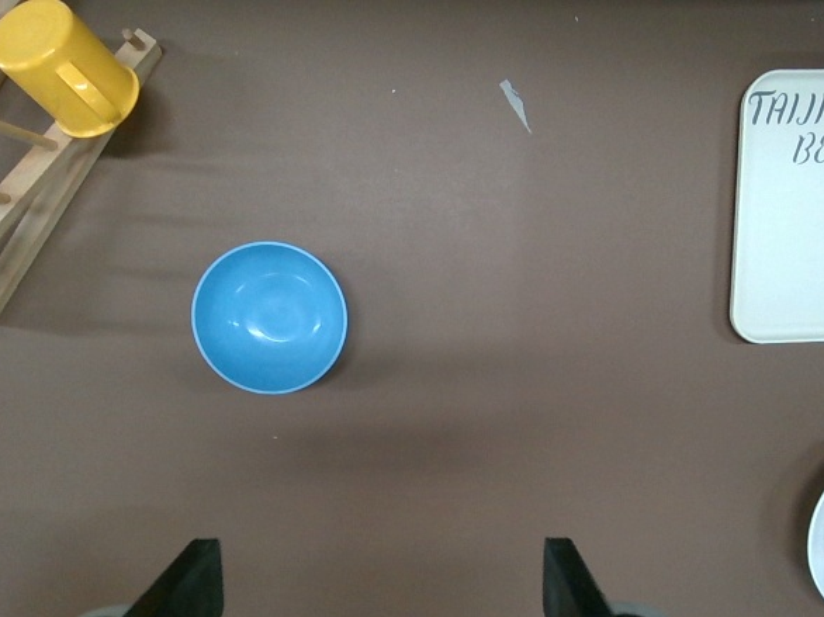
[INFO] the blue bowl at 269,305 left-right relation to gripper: left
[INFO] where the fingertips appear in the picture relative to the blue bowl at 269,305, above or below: below
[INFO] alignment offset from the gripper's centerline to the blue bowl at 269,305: left by 5 in, up by 3 in
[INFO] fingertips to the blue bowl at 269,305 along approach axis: 14 in
